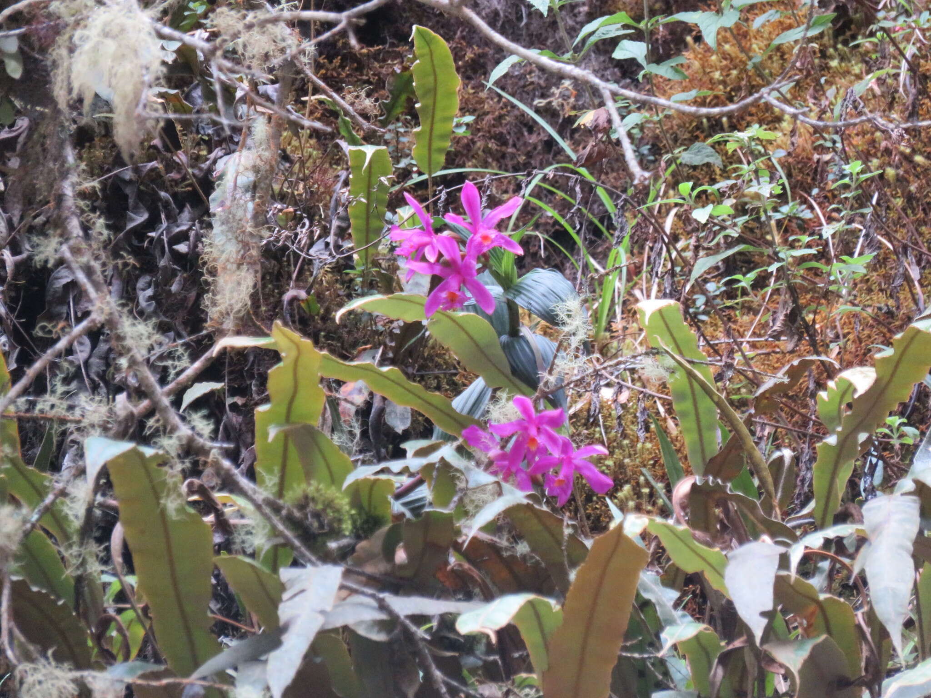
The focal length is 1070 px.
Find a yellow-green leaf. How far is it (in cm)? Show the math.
Position in the image: (163, 550)
Edges: (124, 442), (202, 662)
Size in the image = sqrt((202 - 124)^2 + (662 - 442)^2) = 233 px
Actual size: about 12.3 cm
Depth = focal length * actual size / size in the image = 1070 * 12.3 / 233 = 56.5 cm
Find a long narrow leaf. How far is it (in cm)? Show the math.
Position in the image: (680, 382)
Edges: (659, 301), (704, 470)
Size in the image = sqrt((704 - 659)^2 + (470 - 301)^2) = 175 px
Actual size: about 11.5 cm
Depth = focal length * actual size / size in the image = 1070 * 11.5 / 175 = 70.3 cm
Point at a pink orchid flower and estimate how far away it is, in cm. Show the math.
Position in the image: (416, 236)
Edges: (412, 196), (412, 277)
Size in the image = 277 - 196 = 81 px
Actual size: about 5.3 cm
Depth = focal length * actual size / size in the image = 1070 * 5.3 / 81 = 70.0 cm
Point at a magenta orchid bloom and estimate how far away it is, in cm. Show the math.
Position in the image: (453, 279)
Edges: (434, 241), (489, 314)
Size in the image = sqrt((489 - 434)^2 + (314 - 241)^2) = 91 px
Actual size: about 5.9 cm
Depth = focal length * actual size / size in the image = 1070 * 5.9 / 91 = 69.4 cm
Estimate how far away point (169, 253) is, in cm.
99.8
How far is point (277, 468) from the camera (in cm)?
61.8
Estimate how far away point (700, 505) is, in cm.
64.8
